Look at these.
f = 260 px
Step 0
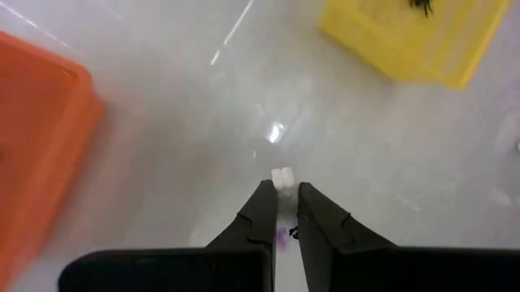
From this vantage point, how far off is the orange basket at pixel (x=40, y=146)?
17.7cm
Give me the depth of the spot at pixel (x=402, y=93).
22.7cm
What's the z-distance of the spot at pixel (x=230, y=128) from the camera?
20.3cm
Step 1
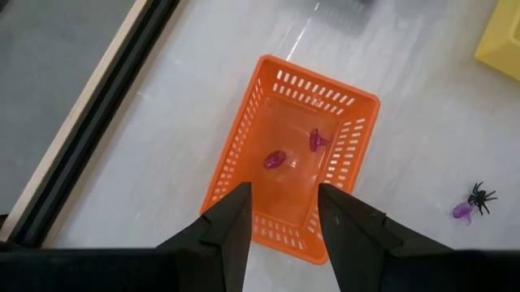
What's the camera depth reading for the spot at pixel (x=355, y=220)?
7.3cm
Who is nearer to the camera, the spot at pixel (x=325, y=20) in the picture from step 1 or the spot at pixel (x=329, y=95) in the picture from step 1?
The spot at pixel (x=329, y=95) in the picture from step 1
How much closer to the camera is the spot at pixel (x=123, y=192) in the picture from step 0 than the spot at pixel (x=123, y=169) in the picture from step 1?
8.0cm
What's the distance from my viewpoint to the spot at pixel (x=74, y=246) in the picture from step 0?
18.8cm
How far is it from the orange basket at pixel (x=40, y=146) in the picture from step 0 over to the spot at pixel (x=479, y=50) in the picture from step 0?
30.2cm
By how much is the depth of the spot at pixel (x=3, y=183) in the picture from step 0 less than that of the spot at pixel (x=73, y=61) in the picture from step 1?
94.7cm
